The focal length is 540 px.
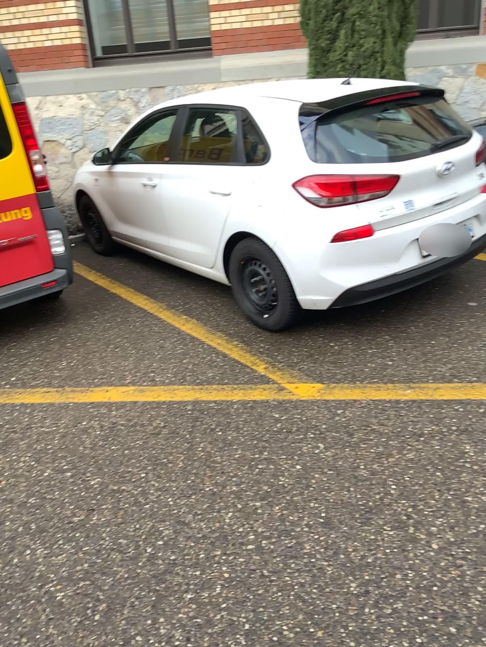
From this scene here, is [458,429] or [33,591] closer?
[33,591]

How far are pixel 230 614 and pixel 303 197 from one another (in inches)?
81.3

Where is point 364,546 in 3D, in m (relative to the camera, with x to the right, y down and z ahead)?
(0.43, 0.80, 1.87)

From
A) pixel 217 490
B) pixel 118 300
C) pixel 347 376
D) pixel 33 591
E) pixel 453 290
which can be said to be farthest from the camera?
pixel 118 300

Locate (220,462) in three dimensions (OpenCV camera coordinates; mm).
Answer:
(-95, 640, 2352)

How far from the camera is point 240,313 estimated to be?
3730mm

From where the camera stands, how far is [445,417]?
248 centimetres

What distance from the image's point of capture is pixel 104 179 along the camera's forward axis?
4.73 m

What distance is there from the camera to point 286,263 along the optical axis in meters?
3.11

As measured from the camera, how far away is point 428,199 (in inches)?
122

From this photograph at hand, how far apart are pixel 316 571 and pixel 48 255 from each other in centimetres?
277

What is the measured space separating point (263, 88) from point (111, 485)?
8.25 ft

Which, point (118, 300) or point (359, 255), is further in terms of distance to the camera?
point (118, 300)

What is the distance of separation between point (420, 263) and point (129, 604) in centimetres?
233

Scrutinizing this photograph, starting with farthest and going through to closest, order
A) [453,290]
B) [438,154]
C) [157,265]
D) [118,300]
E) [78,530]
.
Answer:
[157,265] → [118,300] → [453,290] → [438,154] → [78,530]

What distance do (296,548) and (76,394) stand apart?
1.60 metres

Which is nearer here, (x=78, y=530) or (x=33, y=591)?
(x=33, y=591)

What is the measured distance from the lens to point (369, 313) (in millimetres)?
3559

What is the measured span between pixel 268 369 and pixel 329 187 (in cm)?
106

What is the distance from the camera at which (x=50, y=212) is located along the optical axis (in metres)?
3.67

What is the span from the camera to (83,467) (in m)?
2.40

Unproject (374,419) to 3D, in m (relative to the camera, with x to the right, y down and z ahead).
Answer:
(0.63, 0.49, 2.54)

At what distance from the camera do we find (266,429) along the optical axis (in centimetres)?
254
